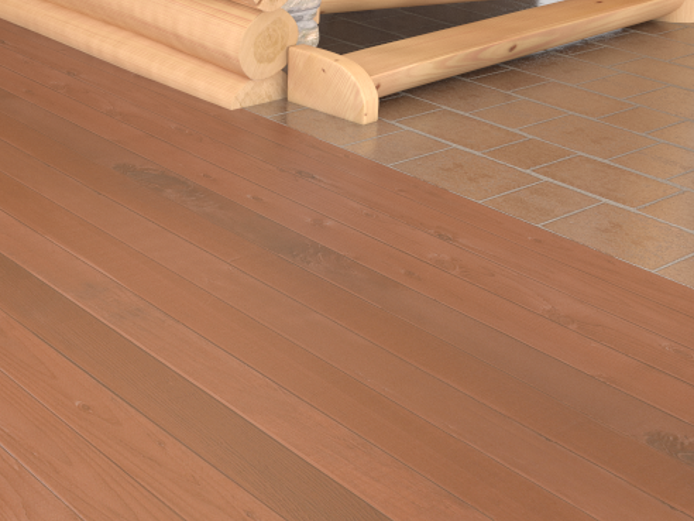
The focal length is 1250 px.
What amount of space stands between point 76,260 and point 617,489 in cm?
206

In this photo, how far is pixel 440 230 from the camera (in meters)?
4.70

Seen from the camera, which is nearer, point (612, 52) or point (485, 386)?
point (485, 386)

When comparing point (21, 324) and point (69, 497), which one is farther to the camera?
point (21, 324)

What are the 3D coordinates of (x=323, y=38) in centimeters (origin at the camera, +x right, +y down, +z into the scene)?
(-14, -128, 724)

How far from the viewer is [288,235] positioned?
461 centimetres

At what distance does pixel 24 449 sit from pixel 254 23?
10.1 ft

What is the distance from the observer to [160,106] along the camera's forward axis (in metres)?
5.96

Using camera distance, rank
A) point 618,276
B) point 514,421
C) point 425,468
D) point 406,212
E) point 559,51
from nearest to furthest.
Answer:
point 425,468, point 514,421, point 618,276, point 406,212, point 559,51

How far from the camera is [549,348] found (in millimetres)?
3888

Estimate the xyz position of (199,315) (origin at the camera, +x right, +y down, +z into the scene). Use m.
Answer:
(-0.47, 0.18, 3.98)

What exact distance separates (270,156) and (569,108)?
5.44ft

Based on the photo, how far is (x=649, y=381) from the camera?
372cm

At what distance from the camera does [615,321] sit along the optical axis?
13.4ft

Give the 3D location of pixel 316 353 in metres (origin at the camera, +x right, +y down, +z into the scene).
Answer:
(-0.09, 0.28, 3.79)

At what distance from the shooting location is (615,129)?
19.4 feet

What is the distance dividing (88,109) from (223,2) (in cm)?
84

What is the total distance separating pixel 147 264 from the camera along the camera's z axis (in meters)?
4.32

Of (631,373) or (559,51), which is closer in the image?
(631,373)

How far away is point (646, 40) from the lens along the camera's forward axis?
7481mm

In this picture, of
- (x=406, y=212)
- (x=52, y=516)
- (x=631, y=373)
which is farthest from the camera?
(x=406, y=212)

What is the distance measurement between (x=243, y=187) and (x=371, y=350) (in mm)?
1429

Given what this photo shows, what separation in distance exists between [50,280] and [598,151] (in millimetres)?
2610
